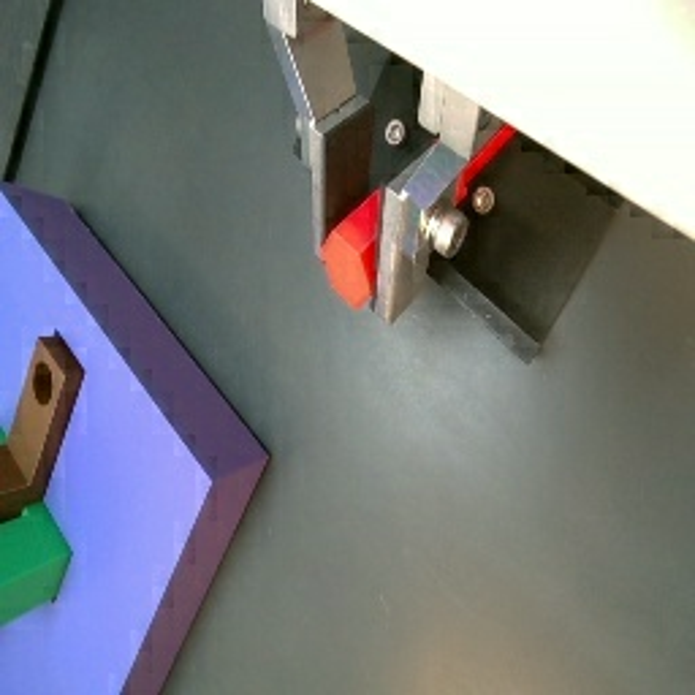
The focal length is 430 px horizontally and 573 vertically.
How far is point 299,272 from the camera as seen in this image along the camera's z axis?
0.244m

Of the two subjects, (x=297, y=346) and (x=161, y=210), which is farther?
(x=161, y=210)

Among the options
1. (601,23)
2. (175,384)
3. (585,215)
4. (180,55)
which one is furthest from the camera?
(180,55)

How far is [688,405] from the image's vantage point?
0.170 m

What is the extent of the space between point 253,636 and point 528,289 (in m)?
0.218

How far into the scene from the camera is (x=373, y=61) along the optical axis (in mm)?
223

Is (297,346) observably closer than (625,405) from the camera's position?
No

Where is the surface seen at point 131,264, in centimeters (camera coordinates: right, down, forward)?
(-14.8, -4.6, 30.1)

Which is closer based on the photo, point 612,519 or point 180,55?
point 612,519

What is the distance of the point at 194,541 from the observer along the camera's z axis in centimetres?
21.9

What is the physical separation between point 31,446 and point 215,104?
0.191 m

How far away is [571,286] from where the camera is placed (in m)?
0.180

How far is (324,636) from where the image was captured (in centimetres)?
24.1

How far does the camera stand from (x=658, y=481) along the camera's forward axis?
0.174 m

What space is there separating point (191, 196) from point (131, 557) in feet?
0.550

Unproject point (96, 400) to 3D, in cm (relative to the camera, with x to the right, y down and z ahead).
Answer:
(-13.8, 2.1, 23.9)

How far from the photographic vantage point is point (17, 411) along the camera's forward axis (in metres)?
0.254

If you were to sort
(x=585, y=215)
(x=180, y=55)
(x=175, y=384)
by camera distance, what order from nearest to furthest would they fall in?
1. (x=585, y=215)
2. (x=175, y=384)
3. (x=180, y=55)

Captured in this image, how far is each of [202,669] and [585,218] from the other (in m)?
0.297

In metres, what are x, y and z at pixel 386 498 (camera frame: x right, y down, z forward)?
(0.025, 0.058, 0.224)

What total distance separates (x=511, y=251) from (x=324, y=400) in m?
0.112

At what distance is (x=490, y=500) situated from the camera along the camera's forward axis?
0.663ft

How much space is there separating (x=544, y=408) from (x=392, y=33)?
15.3cm
